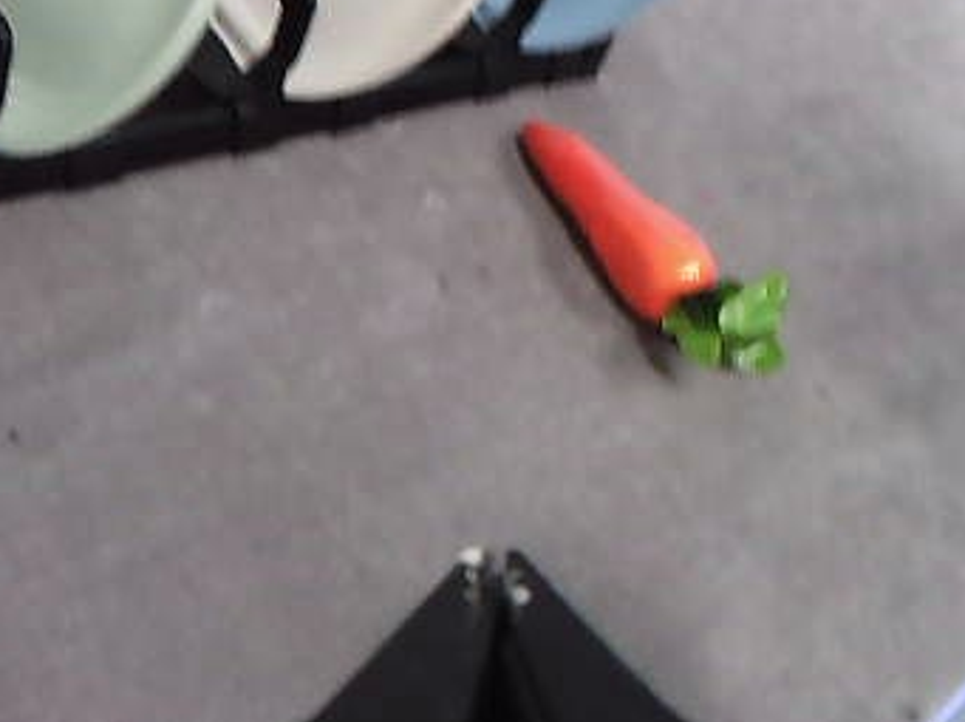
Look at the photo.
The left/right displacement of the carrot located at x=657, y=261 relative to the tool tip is 71 mm to the right.
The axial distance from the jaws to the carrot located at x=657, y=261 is 419 mm.
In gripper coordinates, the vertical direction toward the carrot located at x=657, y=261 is down.
